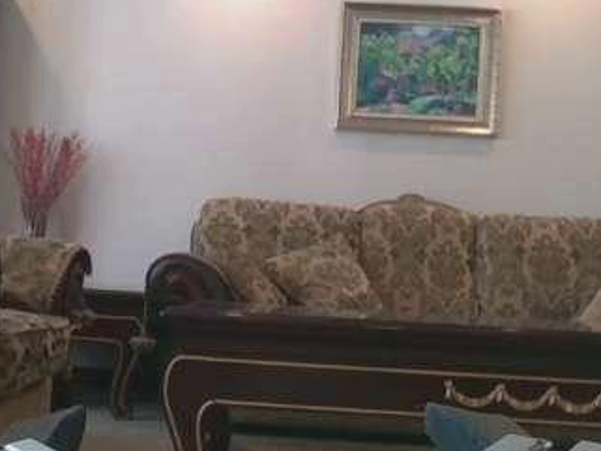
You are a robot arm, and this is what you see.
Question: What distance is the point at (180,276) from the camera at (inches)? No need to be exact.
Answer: 105 in

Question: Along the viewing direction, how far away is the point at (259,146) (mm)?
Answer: 3584 mm

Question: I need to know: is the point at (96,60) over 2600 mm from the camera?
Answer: Yes

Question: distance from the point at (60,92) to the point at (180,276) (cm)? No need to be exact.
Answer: 143 cm

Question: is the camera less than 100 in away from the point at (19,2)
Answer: No

